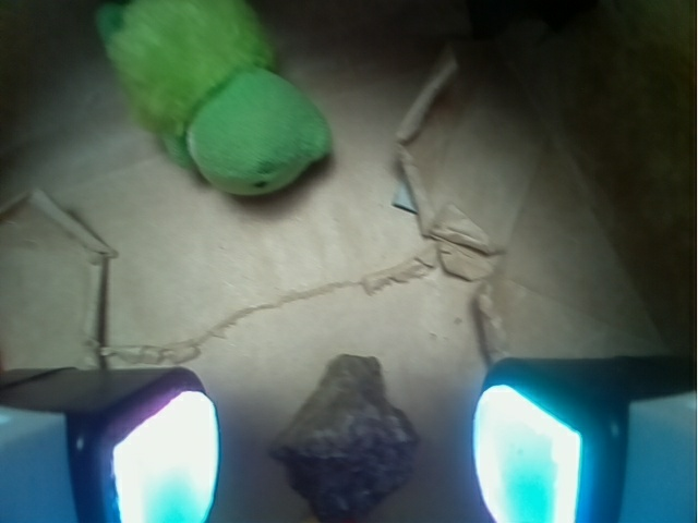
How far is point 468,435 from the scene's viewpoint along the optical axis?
9.9 centimetres

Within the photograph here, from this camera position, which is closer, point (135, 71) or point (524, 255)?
point (135, 71)

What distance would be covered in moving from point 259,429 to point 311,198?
7.1cm

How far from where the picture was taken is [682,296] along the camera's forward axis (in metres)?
0.098

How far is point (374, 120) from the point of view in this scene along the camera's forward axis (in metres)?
0.119

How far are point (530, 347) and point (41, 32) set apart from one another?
0.569ft

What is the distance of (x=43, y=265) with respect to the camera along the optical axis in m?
0.108

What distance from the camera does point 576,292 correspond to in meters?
0.106

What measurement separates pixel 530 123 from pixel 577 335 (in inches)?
2.71

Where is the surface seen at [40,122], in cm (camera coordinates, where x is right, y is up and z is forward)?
(-9.8, 4.8, 11.2)

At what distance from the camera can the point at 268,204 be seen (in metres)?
0.115

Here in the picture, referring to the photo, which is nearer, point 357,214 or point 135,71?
point 135,71

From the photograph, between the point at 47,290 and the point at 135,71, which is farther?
the point at 47,290

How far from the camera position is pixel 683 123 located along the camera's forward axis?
0.088m

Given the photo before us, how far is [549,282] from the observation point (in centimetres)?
10.7

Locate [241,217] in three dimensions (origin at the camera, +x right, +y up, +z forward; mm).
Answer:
(-29, 16, 114)

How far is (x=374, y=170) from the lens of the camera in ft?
0.383

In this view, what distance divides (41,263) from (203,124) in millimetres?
72

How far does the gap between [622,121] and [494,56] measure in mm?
45

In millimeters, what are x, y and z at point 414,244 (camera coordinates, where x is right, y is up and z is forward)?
(26, 7, 112)

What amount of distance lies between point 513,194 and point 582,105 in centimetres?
3.5
